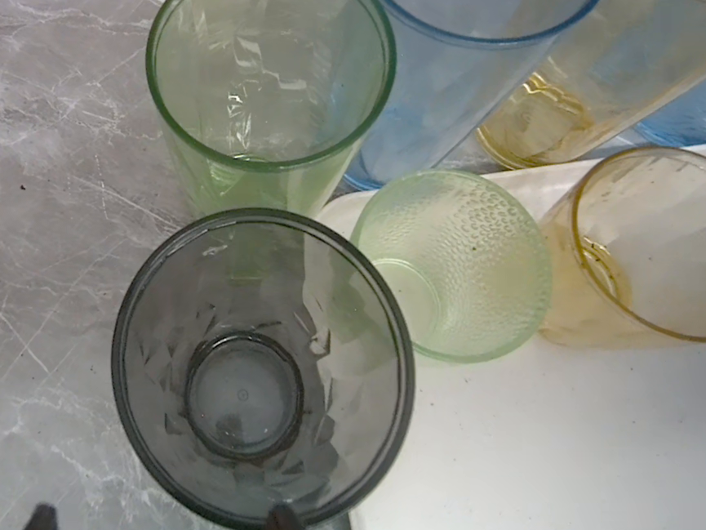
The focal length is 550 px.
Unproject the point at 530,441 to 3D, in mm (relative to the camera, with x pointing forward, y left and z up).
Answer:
(309, -75, -77)

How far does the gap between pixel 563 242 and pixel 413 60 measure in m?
0.095

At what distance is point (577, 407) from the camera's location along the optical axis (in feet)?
1.046

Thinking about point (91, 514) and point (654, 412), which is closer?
point (91, 514)

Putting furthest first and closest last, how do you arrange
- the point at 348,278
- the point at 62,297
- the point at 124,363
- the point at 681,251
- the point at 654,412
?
1. the point at 654,412
2. the point at 681,251
3. the point at 62,297
4. the point at 348,278
5. the point at 124,363

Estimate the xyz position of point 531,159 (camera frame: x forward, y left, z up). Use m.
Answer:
(0.338, -0.087, 0.054)

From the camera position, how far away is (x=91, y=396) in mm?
266

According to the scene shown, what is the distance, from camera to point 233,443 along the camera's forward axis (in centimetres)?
26.7

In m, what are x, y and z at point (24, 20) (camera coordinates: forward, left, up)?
(0.315, 0.216, 0.155)

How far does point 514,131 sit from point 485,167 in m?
0.028

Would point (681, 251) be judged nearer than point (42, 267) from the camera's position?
No

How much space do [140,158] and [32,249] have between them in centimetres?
8.2

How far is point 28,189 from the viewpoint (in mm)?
286

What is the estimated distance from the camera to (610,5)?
0.236 metres

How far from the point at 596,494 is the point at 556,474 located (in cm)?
1.7

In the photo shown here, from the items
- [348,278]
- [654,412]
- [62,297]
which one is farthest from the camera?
[654,412]

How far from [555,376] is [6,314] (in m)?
0.284

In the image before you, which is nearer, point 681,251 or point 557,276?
point 557,276

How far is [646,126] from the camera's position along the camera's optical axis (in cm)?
36.8

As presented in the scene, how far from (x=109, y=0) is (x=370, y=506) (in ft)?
1.058

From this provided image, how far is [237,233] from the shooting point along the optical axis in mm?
170

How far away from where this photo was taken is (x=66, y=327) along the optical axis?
272 millimetres

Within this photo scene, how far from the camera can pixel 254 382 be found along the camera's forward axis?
10.94 inches
